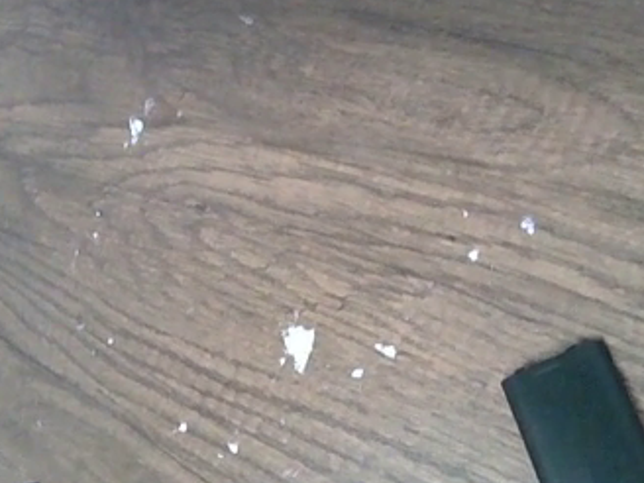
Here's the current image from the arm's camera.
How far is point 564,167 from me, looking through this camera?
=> 11.3 inches
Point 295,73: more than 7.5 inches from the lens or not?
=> yes
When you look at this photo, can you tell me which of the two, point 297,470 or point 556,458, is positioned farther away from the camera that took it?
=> point 297,470
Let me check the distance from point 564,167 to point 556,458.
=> 4.1 inches
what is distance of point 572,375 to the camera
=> 10.5 inches
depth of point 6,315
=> 18.0 inches
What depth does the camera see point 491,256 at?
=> 11.7 inches
